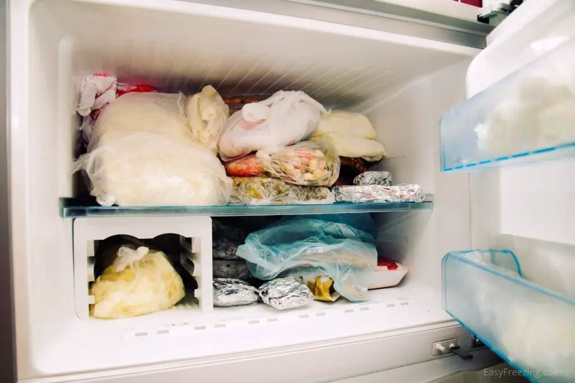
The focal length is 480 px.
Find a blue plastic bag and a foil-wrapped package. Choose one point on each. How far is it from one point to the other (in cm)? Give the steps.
Blue plastic bag: pixel (314, 252), depth ≈ 73.4 cm
Foil-wrapped package: pixel (379, 193), depth ≈ 72.6 cm
Gap across the image ≈ 13.1 cm
Depth gap = 73.4 - 72.6 = 0.8 cm
Straight-line distance = √(gap across the image² + depth gap²) = √(13.1² + 0.8²) = 13.1 cm
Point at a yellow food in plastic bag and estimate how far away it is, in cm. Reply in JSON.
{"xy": [136, 285], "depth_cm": 64.8}
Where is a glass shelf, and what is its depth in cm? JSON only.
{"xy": [230, 210], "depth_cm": 65.0}
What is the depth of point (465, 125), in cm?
52.9
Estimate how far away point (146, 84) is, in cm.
77.6
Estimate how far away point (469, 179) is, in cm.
66.3
